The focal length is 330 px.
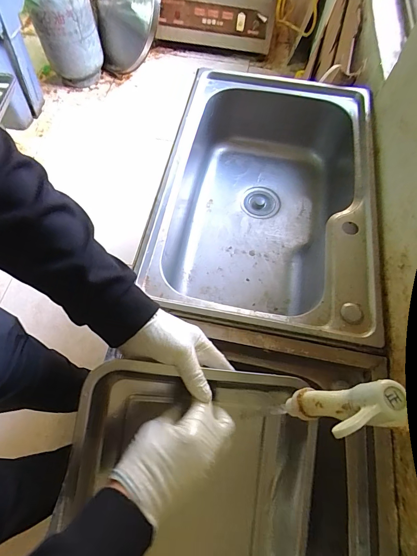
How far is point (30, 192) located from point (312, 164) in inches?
31.92

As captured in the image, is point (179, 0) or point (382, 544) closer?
point (382, 544)

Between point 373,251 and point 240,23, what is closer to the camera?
point 373,251

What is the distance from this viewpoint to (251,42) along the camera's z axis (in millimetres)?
2116

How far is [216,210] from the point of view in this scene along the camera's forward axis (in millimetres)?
891

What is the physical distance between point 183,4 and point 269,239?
6.116 feet

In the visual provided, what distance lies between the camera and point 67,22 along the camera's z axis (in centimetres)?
167.5

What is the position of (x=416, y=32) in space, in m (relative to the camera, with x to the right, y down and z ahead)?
(0.410, -0.483, 0.653)

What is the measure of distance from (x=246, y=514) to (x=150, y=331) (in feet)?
0.997

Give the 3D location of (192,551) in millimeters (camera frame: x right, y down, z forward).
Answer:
(-21, 368, 447)

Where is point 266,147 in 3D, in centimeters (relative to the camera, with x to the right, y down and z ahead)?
(17.0, -38.4, 97.6)

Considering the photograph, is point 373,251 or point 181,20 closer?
point 373,251

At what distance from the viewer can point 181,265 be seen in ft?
2.610

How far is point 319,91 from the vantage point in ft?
2.789

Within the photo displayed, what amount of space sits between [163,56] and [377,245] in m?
2.154

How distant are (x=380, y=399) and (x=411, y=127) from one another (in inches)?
25.08

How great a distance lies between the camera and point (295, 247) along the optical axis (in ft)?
2.757

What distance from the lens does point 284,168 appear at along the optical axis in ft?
3.165

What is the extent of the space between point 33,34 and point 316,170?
83.80 inches

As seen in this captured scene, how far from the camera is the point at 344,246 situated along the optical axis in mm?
643

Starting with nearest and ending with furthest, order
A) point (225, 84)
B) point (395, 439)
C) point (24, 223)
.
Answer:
1. point (24, 223)
2. point (395, 439)
3. point (225, 84)

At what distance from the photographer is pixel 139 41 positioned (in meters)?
1.872

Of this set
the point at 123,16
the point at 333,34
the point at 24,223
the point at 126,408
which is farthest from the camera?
the point at 123,16
